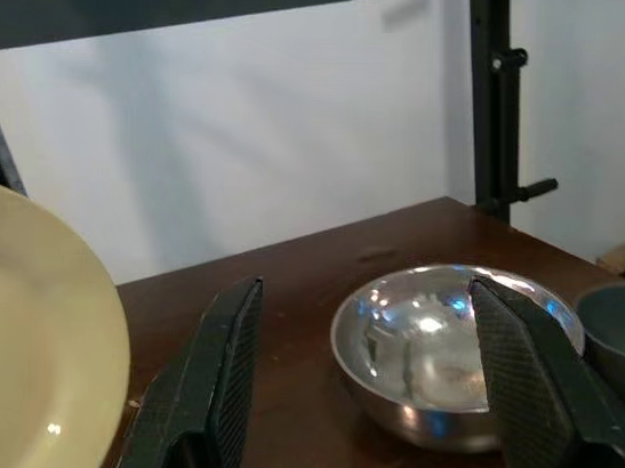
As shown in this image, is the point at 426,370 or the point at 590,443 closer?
the point at 590,443

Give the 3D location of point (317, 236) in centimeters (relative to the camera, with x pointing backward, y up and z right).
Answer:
(-67.2, -0.4, 0.7)

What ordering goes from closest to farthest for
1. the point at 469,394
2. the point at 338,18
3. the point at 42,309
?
the point at 42,309 < the point at 469,394 < the point at 338,18

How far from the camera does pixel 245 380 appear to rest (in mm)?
85

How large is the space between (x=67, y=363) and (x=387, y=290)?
9.31 inches

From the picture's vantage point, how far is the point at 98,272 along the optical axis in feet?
0.761

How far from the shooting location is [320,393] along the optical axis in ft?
1.209

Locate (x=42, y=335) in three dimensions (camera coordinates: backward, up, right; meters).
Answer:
(-0.226, -0.050, -0.132)

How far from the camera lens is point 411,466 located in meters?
0.292

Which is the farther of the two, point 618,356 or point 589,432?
point 618,356

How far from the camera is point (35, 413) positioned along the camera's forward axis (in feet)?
0.722

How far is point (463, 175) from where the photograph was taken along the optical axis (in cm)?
85.9

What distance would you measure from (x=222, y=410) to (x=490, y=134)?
778 millimetres

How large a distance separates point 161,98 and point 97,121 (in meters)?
0.097

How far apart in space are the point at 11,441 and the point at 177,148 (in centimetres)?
55.1

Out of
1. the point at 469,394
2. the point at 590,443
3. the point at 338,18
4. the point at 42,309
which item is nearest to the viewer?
the point at 590,443

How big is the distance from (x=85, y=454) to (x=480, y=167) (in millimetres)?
749

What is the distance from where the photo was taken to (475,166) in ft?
2.677

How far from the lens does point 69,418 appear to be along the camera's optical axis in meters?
0.226

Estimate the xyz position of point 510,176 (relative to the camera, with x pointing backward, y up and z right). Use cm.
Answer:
(-80.6, 10.2, 34.8)

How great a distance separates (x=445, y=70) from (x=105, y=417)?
28.80 inches

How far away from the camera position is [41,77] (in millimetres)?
622

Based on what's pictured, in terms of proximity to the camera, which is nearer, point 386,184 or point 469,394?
point 469,394
